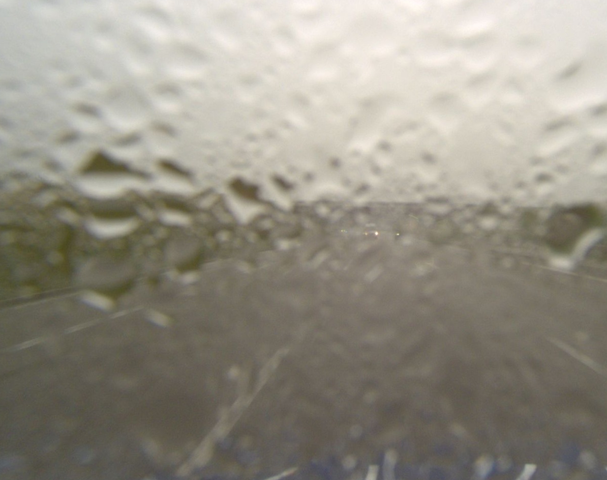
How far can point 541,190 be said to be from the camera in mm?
2834

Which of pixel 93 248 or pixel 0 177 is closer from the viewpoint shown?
pixel 93 248

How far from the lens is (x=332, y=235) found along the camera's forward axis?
407cm

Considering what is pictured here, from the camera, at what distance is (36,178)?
39.9 m

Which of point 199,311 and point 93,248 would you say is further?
point 93,248

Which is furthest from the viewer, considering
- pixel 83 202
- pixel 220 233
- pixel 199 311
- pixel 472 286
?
pixel 220 233

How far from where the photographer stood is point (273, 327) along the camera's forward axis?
8271mm

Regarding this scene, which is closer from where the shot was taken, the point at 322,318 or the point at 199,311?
the point at 322,318

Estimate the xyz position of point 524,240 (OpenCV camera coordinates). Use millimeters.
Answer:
(11309, 31, 21922)

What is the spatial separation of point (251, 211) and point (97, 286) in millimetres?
60414

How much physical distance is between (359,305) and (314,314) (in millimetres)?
1211

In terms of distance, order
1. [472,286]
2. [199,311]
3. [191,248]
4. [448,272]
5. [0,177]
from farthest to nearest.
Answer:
[0,177] → [191,248] → [448,272] → [472,286] → [199,311]

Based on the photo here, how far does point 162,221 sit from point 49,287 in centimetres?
2209

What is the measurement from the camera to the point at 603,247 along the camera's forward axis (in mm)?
14376

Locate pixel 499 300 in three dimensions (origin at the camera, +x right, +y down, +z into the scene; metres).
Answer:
(4.41, 1.34, 9.74)

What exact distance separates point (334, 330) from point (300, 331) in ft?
1.89

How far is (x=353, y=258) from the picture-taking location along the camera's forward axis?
25.1m

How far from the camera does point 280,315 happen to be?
9.58m

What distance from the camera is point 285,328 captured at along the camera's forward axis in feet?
26.8

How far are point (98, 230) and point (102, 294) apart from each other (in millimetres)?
14208

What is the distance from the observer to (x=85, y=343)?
808 centimetres

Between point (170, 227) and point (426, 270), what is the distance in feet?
81.5

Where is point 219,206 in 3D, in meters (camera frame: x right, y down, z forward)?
(-9.89, -4.23, 60.43)
